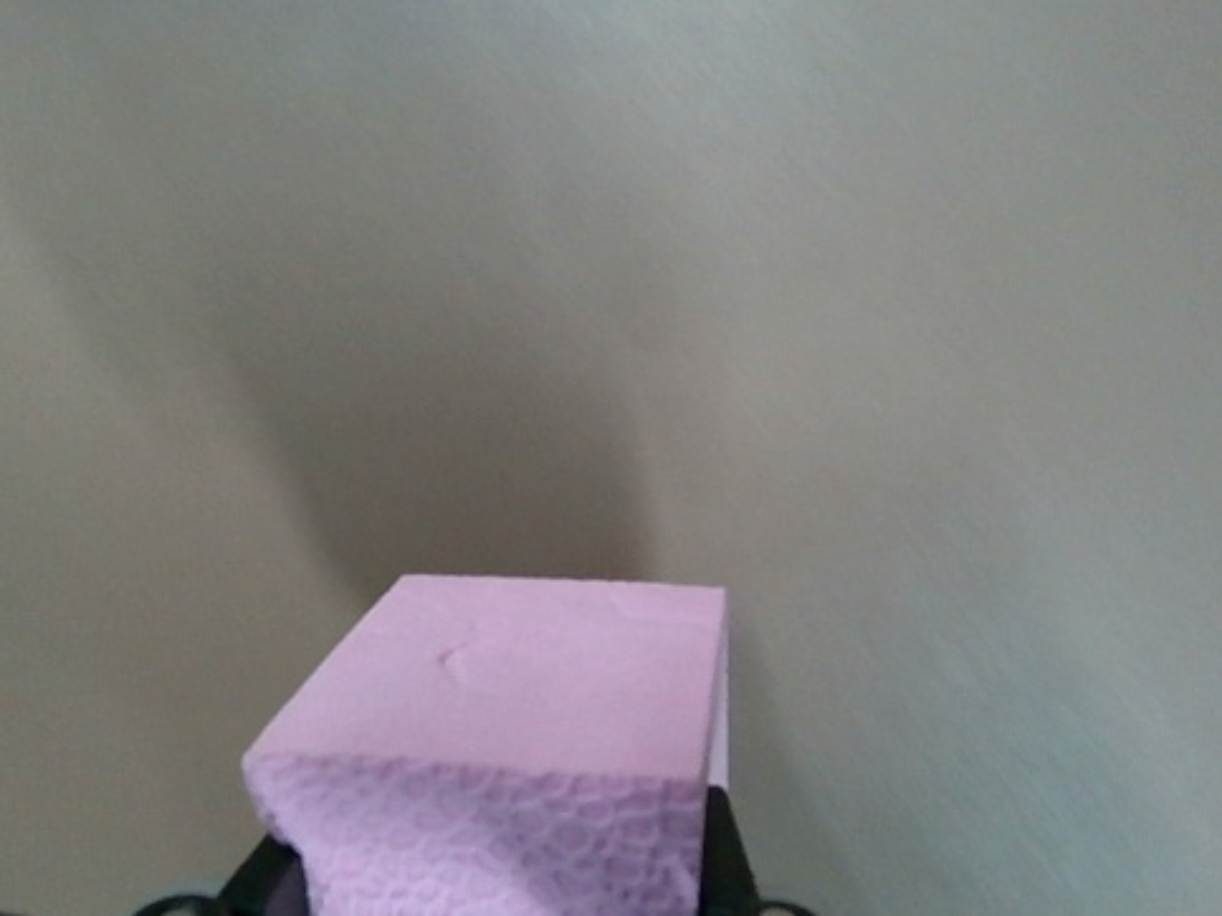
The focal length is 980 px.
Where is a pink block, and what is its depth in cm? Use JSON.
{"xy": [484, 773], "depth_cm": 12.1}
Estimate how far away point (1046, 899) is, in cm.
22.9
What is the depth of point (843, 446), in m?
0.21
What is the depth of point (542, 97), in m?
0.20
